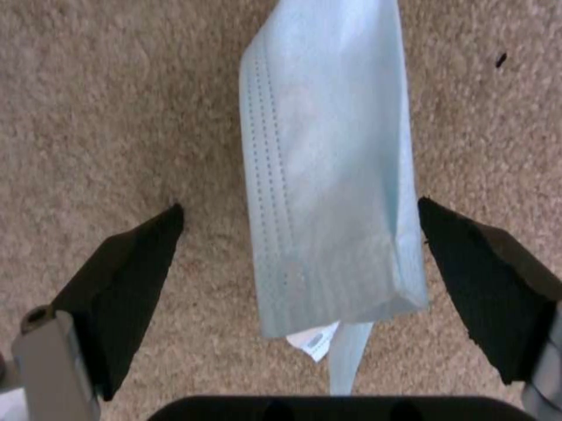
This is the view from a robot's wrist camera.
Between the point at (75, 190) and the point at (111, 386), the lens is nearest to the point at (111, 386).
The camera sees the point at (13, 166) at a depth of 4.1 in.
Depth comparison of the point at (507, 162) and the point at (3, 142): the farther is the point at (507, 162).
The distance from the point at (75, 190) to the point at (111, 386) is 2.6 in.
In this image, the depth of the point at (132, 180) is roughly 4.4 in.
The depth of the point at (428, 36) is 4.4 in.
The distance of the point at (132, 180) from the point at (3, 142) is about 1.7 in.
